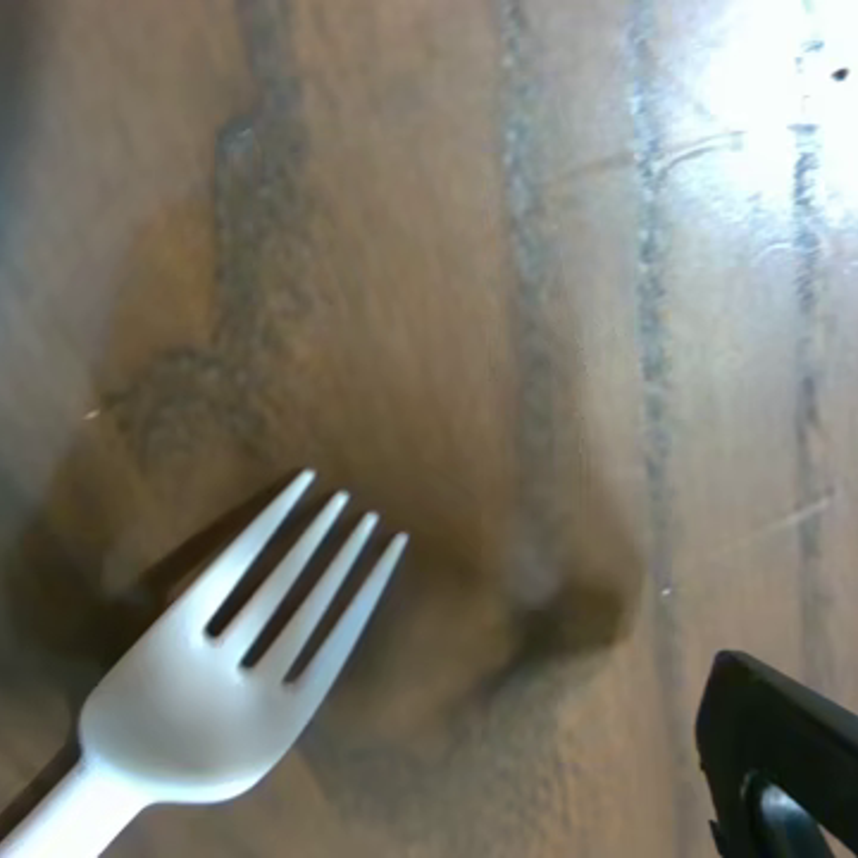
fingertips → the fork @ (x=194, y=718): 0.8 inches
